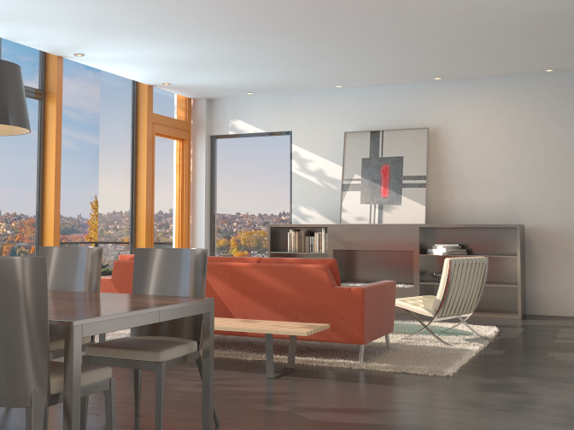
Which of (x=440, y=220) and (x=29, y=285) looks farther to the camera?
(x=440, y=220)

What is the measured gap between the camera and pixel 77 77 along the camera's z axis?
951 centimetres

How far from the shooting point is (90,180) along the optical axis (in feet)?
32.0

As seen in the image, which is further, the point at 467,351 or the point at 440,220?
the point at 440,220

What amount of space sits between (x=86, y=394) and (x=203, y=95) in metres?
8.85

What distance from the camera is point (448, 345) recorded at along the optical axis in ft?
22.8

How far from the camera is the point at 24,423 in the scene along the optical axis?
4163 millimetres

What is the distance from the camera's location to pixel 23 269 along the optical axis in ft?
9.35

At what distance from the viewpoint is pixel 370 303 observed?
6058 millimetres

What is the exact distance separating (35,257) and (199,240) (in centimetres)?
892

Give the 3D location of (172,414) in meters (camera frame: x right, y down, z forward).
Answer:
(-0.66, 1.16, 4.43)

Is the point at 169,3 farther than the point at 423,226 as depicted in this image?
No

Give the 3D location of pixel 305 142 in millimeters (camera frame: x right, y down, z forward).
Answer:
(271, -1077, 11273)

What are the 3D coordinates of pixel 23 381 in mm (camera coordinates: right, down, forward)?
(-1011, 641, 2893)

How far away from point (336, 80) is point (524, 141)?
2.61 meters

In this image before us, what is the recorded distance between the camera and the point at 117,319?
322cm

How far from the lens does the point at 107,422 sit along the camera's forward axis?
3.29 metres

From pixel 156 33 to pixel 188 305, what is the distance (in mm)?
4831

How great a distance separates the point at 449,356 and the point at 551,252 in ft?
13.5

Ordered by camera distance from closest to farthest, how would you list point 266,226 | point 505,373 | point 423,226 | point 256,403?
point 256,403 → point 505,373 → point 423,226 → point 266,226

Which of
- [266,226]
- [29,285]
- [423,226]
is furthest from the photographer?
[266,226]

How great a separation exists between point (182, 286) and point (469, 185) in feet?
22.4

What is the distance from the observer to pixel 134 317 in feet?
10.9
